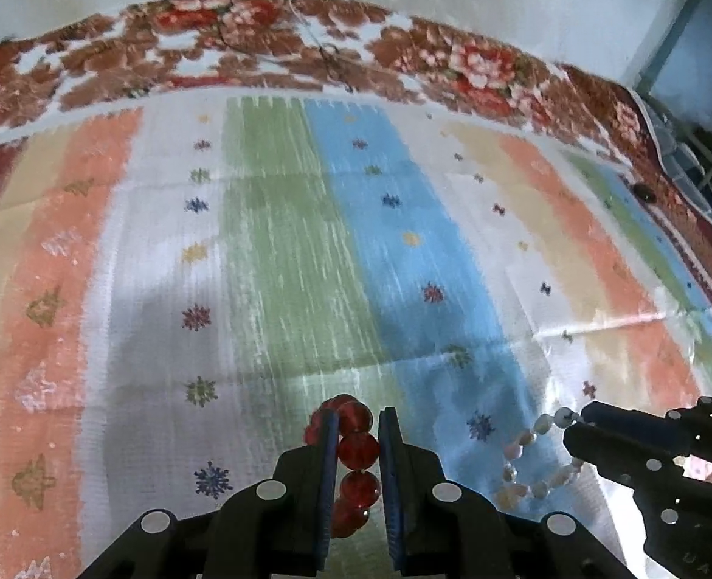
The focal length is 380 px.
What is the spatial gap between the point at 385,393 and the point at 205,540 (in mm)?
200

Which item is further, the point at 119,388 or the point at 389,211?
the point at 389,211

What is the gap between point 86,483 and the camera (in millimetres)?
161

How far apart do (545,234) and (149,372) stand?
0.447m

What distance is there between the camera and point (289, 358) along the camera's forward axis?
0.252 metres

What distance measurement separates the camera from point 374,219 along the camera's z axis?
358 millimetres

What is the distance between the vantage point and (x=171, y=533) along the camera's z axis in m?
0.057

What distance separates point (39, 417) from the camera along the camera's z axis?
0.175 m

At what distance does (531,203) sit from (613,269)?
149 mm

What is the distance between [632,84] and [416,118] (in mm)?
1140

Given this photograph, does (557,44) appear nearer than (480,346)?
No

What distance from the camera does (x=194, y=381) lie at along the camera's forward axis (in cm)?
22.5

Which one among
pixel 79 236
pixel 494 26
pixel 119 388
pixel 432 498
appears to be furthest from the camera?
pixel 494 26

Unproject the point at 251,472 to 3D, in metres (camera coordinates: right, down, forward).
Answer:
(-0.064, 0.108, 0.199)

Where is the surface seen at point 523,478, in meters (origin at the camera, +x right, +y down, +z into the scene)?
(0.125, 0.137, 0.231)

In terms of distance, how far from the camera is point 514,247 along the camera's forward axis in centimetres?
38.7

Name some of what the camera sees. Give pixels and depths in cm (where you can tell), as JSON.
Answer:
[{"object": "striped cloth", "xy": [290, 270], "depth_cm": 29.8}, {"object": "red bead bracelet", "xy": [354, 458]}]

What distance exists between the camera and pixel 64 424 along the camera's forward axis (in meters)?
0.179
